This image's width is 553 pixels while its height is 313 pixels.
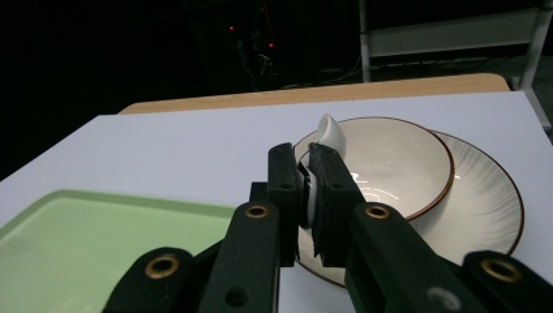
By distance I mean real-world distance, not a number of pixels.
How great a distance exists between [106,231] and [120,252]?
5.1 cm

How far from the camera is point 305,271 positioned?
0.737 ft

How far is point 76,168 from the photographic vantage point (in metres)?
0.48

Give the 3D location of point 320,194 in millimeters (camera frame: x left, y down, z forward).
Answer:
(-13, 11, 83)

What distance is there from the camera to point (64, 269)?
0.31m

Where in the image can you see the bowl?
(397, 162)

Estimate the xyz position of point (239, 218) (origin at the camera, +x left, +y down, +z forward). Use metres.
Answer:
(0.009, 0.015, 0.070)

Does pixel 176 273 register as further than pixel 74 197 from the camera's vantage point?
No

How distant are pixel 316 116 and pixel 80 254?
326 millimetres

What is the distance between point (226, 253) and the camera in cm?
5.9

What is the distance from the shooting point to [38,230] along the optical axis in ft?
1.27

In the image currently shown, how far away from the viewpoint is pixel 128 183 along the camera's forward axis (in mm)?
398

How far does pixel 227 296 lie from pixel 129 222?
0.33 meters

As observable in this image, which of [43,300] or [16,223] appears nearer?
[43,300]

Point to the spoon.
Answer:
[329,131]

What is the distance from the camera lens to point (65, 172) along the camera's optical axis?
1.599 feet

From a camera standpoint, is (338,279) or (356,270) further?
(338,279)

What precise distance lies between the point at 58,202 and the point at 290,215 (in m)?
0.47

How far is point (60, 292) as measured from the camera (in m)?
0.29
